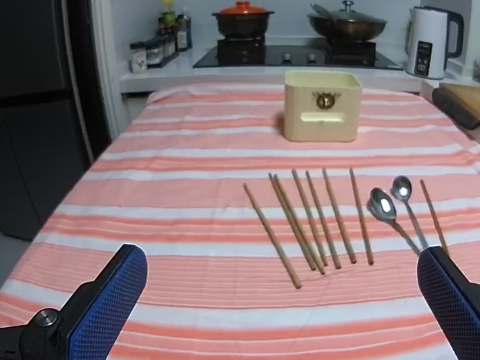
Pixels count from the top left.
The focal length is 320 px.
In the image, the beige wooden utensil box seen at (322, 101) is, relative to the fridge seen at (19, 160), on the right.
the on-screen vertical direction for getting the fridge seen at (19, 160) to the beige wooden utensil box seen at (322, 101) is up
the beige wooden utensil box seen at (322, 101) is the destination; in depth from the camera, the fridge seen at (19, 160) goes closer
